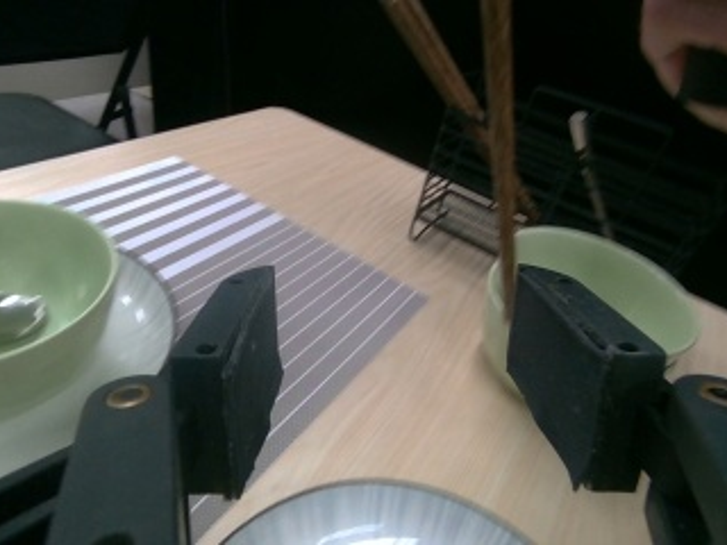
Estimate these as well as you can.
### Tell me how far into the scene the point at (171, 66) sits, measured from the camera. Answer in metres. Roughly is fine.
1.40m

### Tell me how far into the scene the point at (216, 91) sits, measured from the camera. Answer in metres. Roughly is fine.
1.51m

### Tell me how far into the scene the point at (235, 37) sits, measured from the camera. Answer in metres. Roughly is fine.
1.43m

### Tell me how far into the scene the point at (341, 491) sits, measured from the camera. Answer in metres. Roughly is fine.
0.21m

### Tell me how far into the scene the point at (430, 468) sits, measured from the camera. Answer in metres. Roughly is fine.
0.28m

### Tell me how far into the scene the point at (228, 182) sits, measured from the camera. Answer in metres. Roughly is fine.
0.48m

